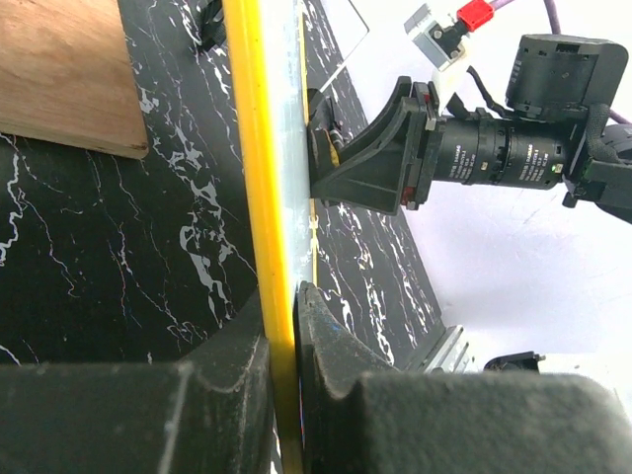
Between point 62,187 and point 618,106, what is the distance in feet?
2.509

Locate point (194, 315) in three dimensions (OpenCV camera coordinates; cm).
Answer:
(-8.4, 5.4, 29.0)

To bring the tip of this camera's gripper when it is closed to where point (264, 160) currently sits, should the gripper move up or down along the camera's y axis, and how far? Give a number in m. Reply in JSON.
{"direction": "up", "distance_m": 0.033}

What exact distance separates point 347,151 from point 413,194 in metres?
0.074

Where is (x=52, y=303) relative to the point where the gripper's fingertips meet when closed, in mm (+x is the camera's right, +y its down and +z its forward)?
(-125, 15, 63)

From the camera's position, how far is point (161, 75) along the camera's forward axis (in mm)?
348

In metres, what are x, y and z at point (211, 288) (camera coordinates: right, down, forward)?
(-0.078, 0.039, 0.314)

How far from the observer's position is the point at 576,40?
0.316 m

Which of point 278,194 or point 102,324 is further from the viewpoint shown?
point 102,324

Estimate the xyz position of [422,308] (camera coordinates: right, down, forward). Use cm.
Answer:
(16.9, 11.4, 69.1)

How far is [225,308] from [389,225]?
428 millimetres

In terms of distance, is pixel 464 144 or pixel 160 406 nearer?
pixel 160 406

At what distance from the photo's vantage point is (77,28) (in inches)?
10.74

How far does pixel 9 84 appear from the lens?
220 mm

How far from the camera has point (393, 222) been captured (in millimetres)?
723

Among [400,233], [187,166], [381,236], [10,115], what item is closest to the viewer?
[10,115]

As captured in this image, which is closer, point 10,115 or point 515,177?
point 10,115

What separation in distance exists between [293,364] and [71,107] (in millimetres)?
234

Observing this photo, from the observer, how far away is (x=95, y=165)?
0.264m

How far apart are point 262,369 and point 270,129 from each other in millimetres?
44

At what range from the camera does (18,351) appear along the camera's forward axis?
191 millimetres

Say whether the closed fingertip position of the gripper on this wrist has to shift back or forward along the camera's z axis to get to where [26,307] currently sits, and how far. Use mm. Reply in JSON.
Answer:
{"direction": "forward", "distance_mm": 52}

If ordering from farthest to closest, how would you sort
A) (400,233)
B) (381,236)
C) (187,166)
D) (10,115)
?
(400,233)
(381,236)
(187,166)
(10,115)

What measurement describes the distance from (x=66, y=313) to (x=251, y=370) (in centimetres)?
18.9

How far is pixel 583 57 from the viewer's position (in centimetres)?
31.7

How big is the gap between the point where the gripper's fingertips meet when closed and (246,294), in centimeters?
20.3

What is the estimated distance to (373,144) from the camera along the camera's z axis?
0.370m
